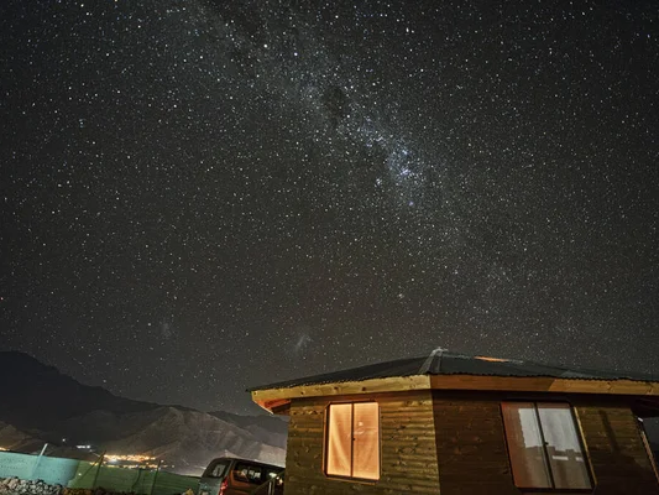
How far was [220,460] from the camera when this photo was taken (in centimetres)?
1147

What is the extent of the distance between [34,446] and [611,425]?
88.6 metres

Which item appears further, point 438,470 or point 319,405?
point 319,405

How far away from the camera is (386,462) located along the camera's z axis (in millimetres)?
7317

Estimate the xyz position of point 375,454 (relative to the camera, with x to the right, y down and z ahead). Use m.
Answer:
(0.98, 4.48, 7.92)

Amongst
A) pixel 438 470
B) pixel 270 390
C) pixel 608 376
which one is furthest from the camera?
pixel 270 390

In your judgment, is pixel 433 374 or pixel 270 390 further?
pixel 270 390

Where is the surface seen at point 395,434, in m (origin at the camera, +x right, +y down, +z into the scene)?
(1.31, 3.79, 7.40)

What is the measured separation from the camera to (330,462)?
8405 mm

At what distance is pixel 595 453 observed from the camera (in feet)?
23.6

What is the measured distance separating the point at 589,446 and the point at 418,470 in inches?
139

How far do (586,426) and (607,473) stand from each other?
843mm

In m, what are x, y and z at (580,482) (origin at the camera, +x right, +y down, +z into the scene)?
(4.84, 4.56, 7.03)

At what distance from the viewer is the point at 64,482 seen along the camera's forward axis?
1762 cm

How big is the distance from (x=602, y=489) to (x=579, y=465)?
0.49 m

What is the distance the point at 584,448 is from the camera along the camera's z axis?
725 centimetres

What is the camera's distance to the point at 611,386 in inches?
295

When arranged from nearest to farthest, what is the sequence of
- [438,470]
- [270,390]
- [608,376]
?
1. [438,470]
2. [608,376]
3. [270,390]

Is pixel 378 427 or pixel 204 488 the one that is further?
pixel 204 488

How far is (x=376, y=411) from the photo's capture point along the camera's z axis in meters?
8.17

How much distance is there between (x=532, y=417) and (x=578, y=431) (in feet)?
3.13

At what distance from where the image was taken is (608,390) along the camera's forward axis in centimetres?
749

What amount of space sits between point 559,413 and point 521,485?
168 cm
